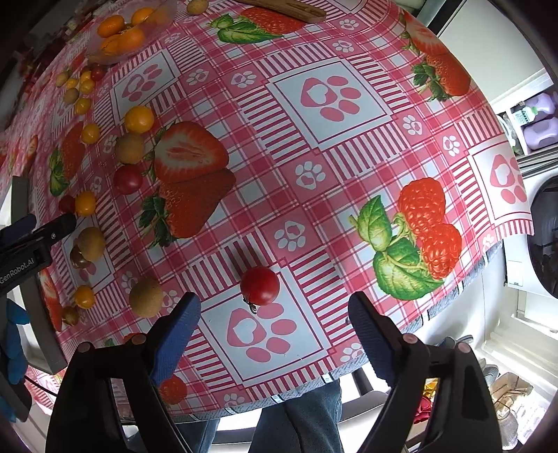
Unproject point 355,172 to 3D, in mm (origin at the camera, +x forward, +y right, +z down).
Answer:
(130, 54, -43)

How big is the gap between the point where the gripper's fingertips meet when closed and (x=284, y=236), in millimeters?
38

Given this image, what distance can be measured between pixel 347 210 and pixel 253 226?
0.200ft

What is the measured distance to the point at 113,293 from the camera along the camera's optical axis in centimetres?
14.2

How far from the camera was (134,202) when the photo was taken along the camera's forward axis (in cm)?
13.9

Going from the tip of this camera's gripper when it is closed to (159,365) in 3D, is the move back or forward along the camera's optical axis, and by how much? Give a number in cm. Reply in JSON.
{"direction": "back", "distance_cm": 7.0}

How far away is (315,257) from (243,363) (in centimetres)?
9.2

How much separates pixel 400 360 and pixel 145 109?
213 millimetres

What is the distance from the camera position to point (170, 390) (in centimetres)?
13.9

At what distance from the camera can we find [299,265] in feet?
0.437

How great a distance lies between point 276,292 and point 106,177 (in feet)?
0.560

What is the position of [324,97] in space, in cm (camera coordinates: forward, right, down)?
(13.0, 3.7, -10.3)

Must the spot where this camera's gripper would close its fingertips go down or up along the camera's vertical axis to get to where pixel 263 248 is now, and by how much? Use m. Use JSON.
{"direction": "up", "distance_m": 0.030}

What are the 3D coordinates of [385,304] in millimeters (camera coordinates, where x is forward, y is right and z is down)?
(128, 77, 46)

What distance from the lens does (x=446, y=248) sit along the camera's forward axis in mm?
123

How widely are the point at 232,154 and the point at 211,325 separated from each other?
118mm

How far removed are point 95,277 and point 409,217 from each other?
10.31 inches

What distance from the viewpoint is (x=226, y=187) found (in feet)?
0.441

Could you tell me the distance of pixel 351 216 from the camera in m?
0.131

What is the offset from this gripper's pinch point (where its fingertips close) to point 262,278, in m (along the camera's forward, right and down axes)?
(-0.011, -0.008, -0.014)

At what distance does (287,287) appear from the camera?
0.439 ft

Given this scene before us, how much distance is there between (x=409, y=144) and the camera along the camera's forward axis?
12.5 cm
